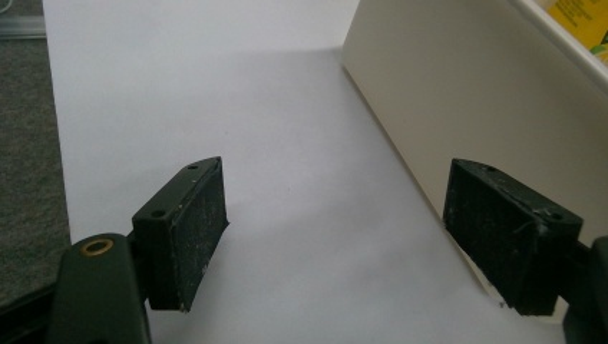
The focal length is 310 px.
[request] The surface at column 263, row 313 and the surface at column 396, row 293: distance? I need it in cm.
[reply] About 5.3 centimeters
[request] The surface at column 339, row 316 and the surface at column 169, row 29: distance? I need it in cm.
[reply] About 16.2 centimeters
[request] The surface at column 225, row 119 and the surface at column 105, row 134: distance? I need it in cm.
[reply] About 4.9 centimeters
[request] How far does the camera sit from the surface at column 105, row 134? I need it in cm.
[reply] About 12.6 centimeters
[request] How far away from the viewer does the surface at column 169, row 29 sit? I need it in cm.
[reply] About 16.4 centimeters
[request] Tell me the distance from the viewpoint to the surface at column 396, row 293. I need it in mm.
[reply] About 123 millimeters
